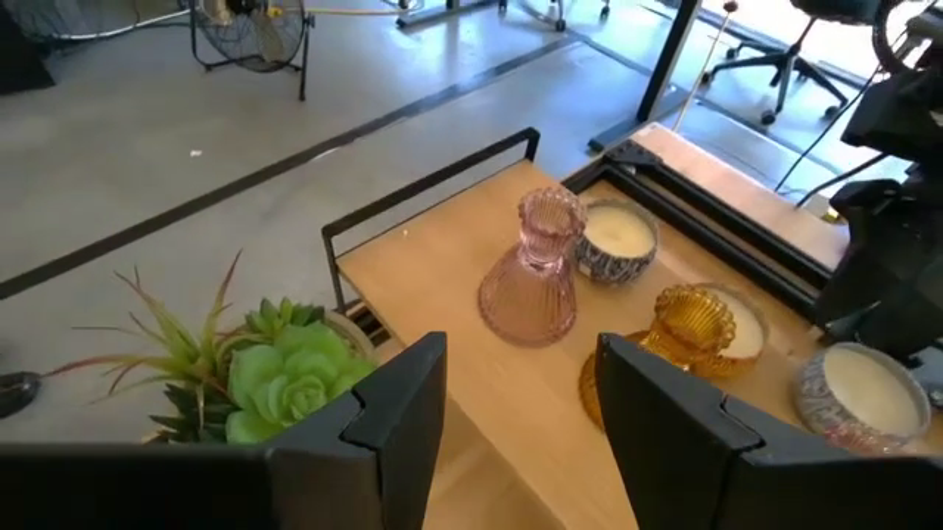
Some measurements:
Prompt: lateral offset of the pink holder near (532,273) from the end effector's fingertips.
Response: Right by 2.4 cm.

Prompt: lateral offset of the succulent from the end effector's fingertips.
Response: Left by 12.4 cm.

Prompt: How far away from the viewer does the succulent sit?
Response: 27.7 cm.

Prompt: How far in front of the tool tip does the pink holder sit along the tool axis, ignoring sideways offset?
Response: 17.9 cm.

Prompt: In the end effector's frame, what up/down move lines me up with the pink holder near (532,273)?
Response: Down by 4.7 cm.

